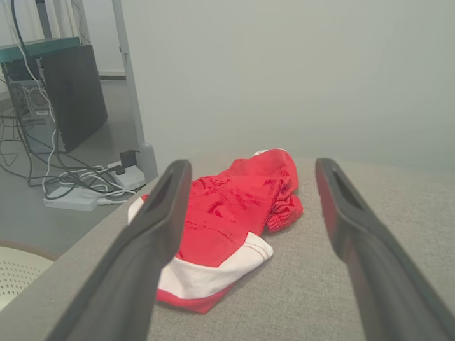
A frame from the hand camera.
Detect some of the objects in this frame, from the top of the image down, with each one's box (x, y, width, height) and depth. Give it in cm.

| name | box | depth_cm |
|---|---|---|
| black computer tower | [2, 45, 106, 109] | 157.9 |
| red and white cloth | [157, 149, 146, 165] | 33.5 |
| white power strip | [108, 161, 38, 30] | 124.4 |
| white power strip | [44, 186, 57, 25] | 111.5 |

